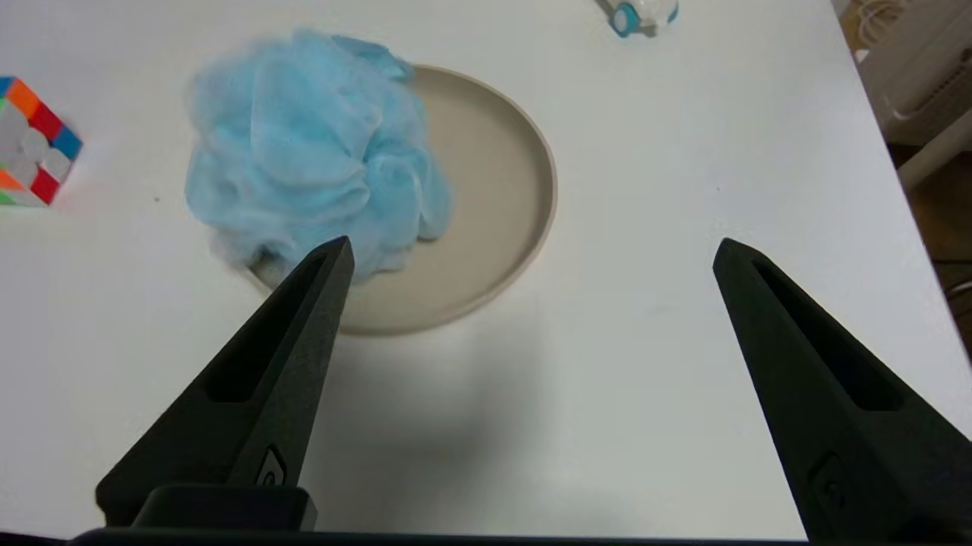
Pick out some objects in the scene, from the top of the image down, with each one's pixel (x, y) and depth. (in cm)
1. rubik's cube: [38, 152]; 30.5 cm
2. beige plate: [499, 167]; 35.2 cm

